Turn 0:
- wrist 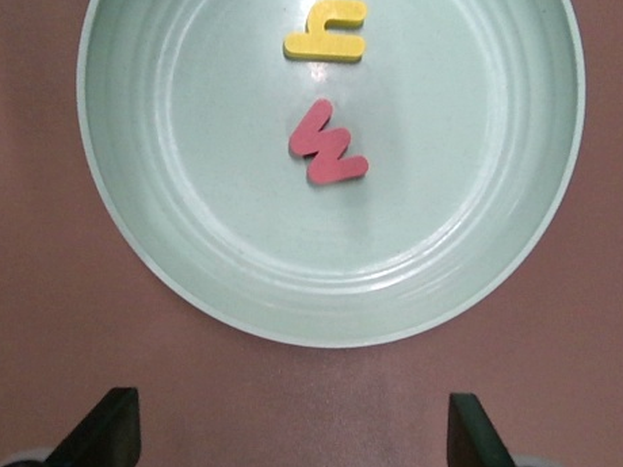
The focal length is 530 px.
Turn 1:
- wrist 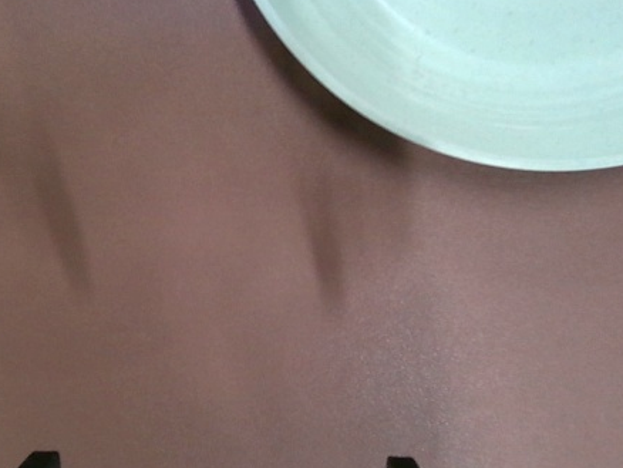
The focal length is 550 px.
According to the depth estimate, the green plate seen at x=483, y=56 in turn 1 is 17.8 cm from the camera.
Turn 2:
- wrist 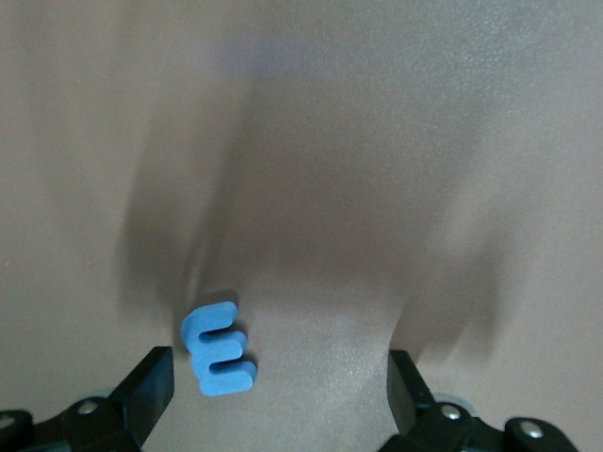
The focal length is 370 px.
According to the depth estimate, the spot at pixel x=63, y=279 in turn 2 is 15.9 cm from the camera.
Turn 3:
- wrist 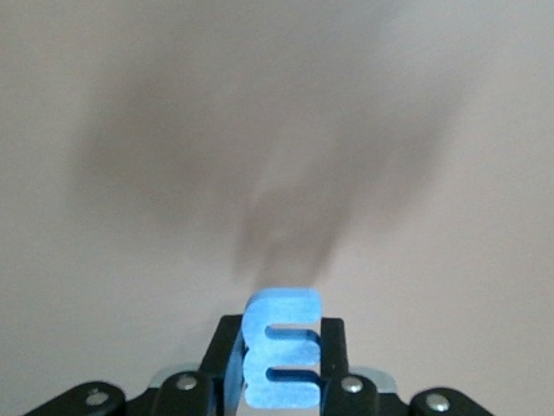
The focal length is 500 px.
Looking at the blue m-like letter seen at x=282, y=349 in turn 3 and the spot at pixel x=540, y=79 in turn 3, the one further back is the spot at pixel x=540, y=79 in turn 3.
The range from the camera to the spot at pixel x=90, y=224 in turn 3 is 19.7 cm.
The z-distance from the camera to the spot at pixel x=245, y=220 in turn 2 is 14.3 cm.
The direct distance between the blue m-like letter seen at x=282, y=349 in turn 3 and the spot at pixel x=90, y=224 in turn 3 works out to 9.3 cm.
